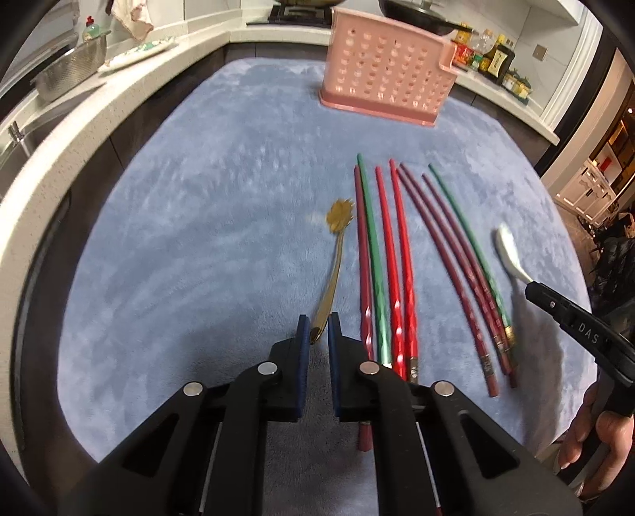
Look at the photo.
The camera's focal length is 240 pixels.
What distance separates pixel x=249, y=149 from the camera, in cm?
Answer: 22.7 cm
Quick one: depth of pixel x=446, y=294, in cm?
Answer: 17.9 cm
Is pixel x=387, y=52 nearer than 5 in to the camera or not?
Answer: no
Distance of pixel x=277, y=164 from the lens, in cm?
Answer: 22.1 cm
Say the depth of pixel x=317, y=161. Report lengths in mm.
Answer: 229 mm
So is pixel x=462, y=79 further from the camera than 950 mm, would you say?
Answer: no
